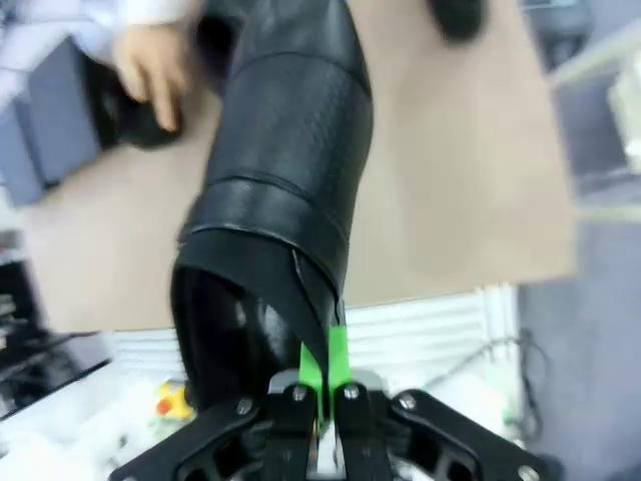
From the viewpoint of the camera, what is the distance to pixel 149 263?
2.021 feet

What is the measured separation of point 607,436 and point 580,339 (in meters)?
0.622

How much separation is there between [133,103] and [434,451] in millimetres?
559

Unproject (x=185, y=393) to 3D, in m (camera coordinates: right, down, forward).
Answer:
(-0.340, 0.368, 0.825)

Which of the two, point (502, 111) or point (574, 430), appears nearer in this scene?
point (502, 111)

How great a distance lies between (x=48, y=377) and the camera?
2550mm

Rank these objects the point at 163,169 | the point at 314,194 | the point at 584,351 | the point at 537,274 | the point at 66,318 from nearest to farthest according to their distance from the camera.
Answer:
1. the point at 314,194
2. the point at 537,274
3. the point at 163,169
4. the point at 66,318
5. the point at 584,351

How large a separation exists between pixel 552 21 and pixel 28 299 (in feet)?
8.648

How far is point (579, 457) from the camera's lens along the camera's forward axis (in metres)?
1.217

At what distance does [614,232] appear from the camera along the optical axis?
104.1 centimetres

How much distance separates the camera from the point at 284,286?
0.377 ft

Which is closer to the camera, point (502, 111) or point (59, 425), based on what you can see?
point (502, 111)

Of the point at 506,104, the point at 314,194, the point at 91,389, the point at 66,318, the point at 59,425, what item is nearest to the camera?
the point at 314,194

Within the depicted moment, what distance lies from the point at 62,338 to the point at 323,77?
3246 millimetres

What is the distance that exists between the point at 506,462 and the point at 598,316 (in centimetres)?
149.3

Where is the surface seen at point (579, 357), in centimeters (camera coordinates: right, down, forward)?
(104.9, 44.5, 116.4)

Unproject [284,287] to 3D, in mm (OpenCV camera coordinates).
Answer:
(-11, 13, 115)

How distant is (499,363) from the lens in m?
0.567

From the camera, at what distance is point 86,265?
2.270 ft

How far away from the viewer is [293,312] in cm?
11.5

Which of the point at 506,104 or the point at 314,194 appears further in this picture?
the point at 506,104

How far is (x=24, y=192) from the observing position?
0.638m

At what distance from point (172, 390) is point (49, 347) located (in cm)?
259.6
